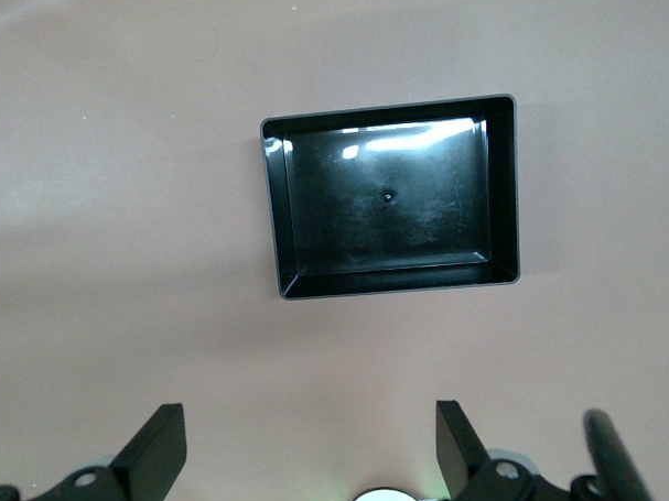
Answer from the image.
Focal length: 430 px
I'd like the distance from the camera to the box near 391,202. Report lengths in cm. 64.8 cm
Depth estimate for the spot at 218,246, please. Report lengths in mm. 684 mm
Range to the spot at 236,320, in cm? 70.4 cm
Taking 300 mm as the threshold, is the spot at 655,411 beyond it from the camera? yes
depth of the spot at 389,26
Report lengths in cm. 60.4 cm
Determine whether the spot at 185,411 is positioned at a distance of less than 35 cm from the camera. no
